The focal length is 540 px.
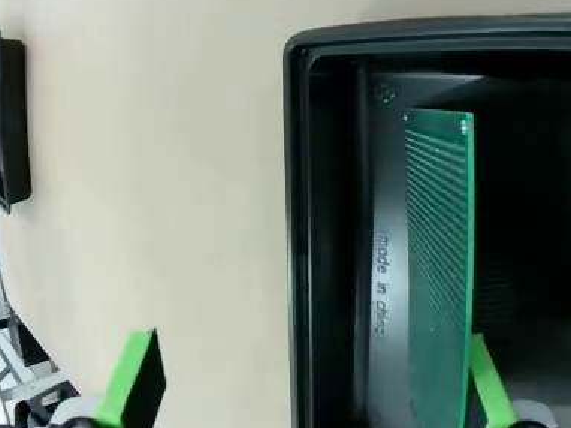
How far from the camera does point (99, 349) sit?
0.463 metres

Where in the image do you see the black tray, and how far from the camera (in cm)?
(329, 271), 21.0 cm

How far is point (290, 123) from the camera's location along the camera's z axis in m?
0.191

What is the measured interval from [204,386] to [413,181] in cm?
22.3

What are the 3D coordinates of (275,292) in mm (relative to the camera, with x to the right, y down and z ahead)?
(-5, 39, 265)

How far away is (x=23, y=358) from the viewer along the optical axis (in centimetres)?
194.8

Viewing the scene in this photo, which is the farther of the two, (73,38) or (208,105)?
(73,38)

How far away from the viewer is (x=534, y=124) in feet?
0.507

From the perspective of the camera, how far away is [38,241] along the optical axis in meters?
0.539

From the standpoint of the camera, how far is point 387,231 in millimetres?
205

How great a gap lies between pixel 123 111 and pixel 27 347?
1.988 metres

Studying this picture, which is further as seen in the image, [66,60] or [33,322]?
[33,322]

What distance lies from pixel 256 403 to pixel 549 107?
8.99 inches

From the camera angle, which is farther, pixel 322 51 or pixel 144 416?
pixel 322 51

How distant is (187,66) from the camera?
284mm

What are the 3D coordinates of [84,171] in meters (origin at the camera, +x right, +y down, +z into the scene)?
(-0.163, -0.034, 0.410)

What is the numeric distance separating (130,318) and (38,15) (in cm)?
29.3

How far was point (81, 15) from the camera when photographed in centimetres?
37.2
